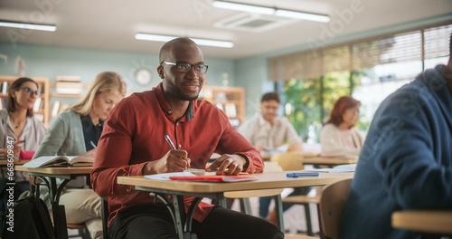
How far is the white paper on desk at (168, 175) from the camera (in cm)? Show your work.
Opposite edges: (144, 178), (194, 174)
Real size ≈ 17.1 cm
Apparent size = √((194 - 144)² + (178 - 174)²) = 50 px
Focal length ≈ 450 px
Depth = focal length · real size / apparent size = 450 · 17.1 / 50 = 153.9 cm
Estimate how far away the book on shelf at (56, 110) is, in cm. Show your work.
Opposite edges: (57, 100), (53, 117)
Real size ≈ 35.4 cm
Apparent size = √((57 - 53)² + (117 - 100)²) = 17 px
Depth = focal length · real size / apparent size = 450 · 35.4 / 17 = 937.1 cm
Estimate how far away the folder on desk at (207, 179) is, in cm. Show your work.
Opposite edges: (168, 177), (256, 179)
Real size ≈ 27.8 cm
Apparent size = √((256 - 168)² + (179 - 177)²) = 88 px
Depth = focal length · real size / apparent size = 450 · 27.8 / 88 = 142.2 cm
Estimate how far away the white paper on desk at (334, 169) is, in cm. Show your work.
Opposite edges: (303, 170), (356, 166)
Real size ≈ 24.7 cm
Apparent size = √((356 - 303)² + (170 - 166)²) = 53 px
Depth = focal length · real size / apparent size = 450 · 24.7 / 53 = 209.7 cm
